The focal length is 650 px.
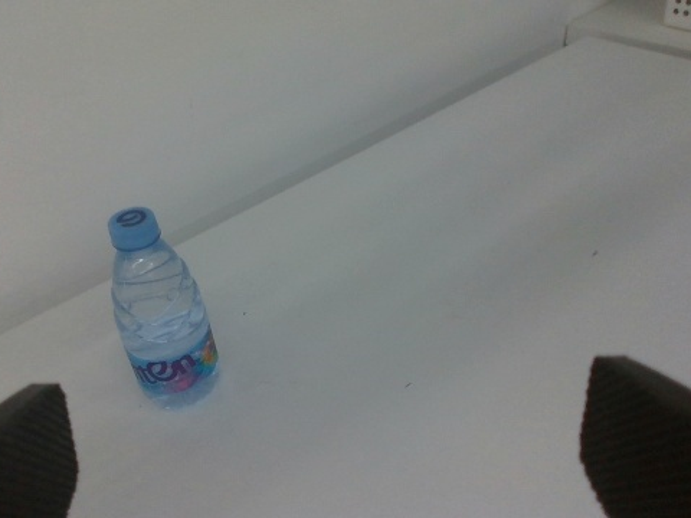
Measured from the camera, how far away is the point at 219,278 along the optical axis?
638mm

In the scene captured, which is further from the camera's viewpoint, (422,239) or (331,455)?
(422,239)

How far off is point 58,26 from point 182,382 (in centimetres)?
32.1

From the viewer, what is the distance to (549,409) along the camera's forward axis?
19.43 inches

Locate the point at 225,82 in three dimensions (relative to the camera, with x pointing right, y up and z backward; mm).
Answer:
(-126, 184, -677)

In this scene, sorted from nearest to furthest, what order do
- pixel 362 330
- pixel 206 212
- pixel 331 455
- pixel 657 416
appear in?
pixel 657 416, pixel 331 455, pixel 362 330, pixel 206 212

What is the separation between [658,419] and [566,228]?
22.53 inches

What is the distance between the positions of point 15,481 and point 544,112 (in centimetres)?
79.6

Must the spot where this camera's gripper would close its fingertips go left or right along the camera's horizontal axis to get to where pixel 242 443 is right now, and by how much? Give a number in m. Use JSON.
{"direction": "left", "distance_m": 0.075}

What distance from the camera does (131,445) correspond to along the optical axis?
50.1cm

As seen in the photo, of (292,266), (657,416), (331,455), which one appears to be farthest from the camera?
(292,266)

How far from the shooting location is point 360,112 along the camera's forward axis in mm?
822

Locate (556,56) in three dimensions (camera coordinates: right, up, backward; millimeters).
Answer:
(290, 279, -923)

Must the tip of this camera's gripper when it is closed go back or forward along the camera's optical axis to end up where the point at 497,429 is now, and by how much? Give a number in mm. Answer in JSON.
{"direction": "forward", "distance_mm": 366}

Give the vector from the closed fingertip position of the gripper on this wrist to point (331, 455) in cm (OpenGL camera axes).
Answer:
(-0.7, -11.5, -36.1)

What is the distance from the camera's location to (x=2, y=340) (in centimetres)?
59.7

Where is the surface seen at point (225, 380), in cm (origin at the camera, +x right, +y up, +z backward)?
(-10.1, -10.2, -54.1)

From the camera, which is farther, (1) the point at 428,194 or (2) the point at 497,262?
(1) the point at 428,194

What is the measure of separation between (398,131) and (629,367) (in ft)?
2.61

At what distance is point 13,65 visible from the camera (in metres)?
0.54

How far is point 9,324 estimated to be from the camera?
650mm

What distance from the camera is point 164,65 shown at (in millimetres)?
625

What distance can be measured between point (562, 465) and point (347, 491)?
0.15m

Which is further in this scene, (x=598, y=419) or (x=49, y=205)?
(x=49, y=205)

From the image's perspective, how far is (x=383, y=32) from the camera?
783 mm

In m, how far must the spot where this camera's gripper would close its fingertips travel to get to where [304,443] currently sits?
0.39

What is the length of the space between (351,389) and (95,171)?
334 mm
